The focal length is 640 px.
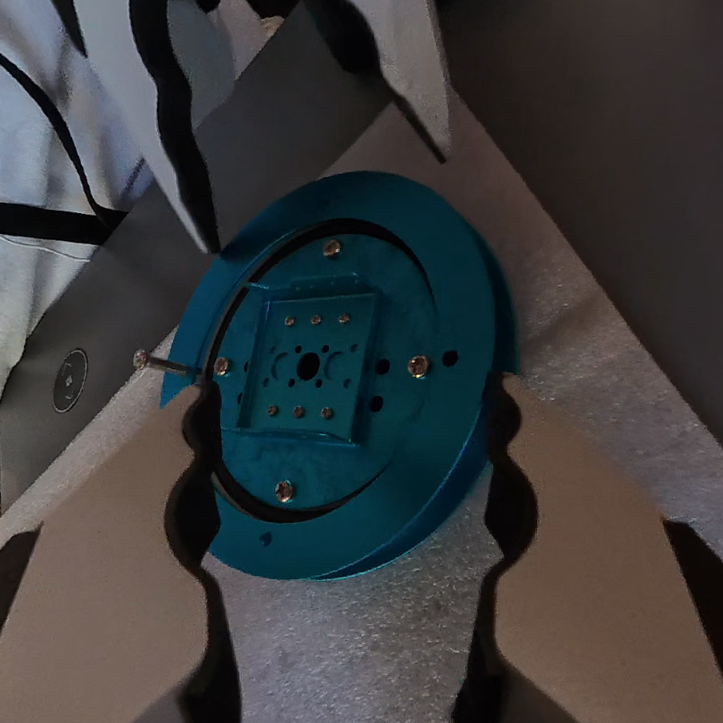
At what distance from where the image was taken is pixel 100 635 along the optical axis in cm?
7.2

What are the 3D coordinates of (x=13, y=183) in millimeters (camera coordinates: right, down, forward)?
(-170, -84, 327)

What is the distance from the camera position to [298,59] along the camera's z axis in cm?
28.7

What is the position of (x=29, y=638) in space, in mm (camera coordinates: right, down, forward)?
(-39, 33, 72)

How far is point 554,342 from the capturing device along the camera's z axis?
161 millimetres

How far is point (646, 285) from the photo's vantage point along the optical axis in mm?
154

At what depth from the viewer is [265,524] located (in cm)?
17.4

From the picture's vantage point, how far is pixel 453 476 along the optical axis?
0.491 ft

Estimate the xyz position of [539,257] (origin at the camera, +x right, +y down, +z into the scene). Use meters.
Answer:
(0.047, -0.026, 0.174)

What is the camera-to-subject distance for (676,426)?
137mm

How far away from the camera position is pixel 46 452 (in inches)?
12.88

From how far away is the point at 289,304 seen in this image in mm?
195
